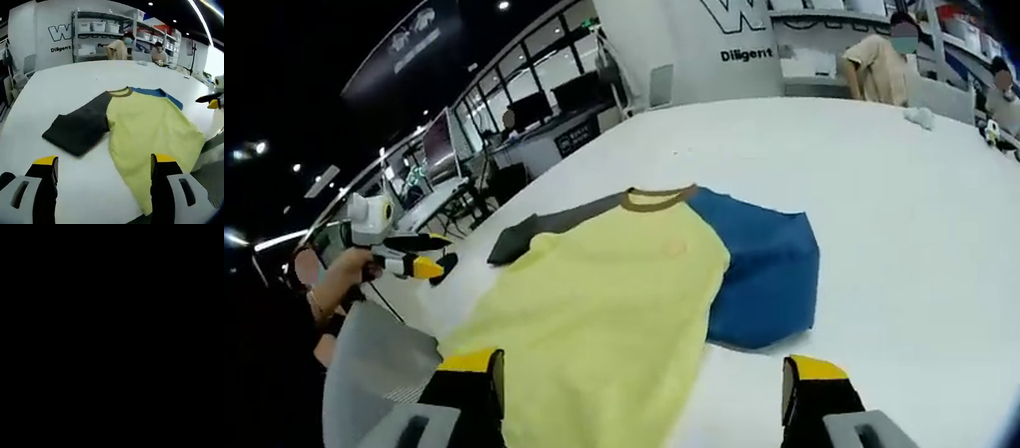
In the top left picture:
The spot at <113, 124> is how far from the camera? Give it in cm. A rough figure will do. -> Approximately 27 centimetres
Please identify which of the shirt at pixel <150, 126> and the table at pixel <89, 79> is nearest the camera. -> The shirt
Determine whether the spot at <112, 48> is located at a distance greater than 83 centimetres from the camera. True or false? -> True
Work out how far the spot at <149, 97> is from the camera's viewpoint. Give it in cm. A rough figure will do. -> Approximately 42 centimetres
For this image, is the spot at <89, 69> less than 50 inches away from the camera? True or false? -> True
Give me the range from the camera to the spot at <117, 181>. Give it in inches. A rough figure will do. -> Approximately 6 inches
